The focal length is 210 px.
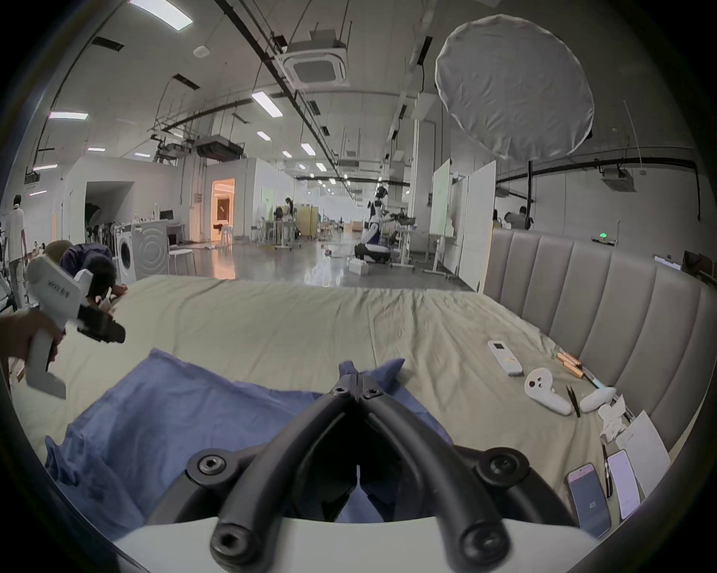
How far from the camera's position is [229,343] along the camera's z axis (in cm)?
44.6

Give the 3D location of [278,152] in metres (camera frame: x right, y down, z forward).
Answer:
(-2.913, -4.886, 6.326)

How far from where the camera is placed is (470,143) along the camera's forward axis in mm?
5058

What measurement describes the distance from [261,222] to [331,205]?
235.2 centimetres

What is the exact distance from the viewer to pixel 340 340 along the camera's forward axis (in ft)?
1.716

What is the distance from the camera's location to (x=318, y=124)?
5912 millimetres

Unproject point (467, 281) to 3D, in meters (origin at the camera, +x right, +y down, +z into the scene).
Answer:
(1.608, -0.080, 2.874)

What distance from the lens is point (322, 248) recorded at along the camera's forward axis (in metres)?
5.516

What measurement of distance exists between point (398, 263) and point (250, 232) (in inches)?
197.28

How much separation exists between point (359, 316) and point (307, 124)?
622.6 cm

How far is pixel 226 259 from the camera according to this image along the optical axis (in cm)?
394.1

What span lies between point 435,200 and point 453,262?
1454mm

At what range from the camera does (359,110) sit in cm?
520.4

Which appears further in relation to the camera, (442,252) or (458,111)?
(442,252)

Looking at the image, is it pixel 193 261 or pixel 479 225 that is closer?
pixel 193 261

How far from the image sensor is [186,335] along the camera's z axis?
43.0 centimetres

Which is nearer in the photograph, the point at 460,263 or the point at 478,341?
the point at 478,341

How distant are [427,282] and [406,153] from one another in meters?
5.284

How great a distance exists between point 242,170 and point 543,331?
26.333 ft

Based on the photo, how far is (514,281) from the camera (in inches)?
28.44

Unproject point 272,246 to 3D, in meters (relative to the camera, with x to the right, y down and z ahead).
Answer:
(-2.344, -1.088, 5.387)

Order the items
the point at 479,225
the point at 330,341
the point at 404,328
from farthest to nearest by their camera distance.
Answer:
the point at 479,225
the point at 404,328
the point at 330,341

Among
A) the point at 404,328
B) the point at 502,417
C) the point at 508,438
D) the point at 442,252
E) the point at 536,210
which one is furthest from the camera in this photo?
the point at 536,210
